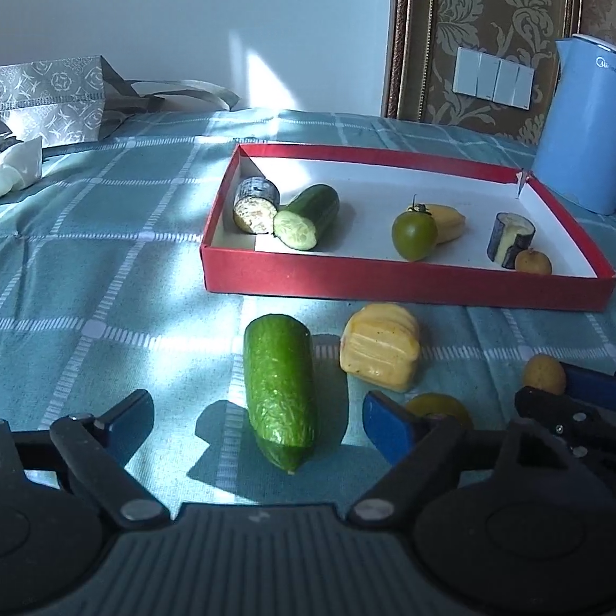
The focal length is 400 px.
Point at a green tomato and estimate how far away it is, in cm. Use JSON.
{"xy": [415, 228], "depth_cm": 25.5}
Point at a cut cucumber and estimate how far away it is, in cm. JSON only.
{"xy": [305, 219], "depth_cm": 25.8}
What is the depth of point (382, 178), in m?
0.368
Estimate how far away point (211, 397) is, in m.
0.192
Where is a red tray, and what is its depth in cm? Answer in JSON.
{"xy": [355, 262], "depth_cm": 22.2}
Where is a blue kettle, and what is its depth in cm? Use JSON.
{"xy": [575, 146], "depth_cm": 36.5}
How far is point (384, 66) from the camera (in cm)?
60.1
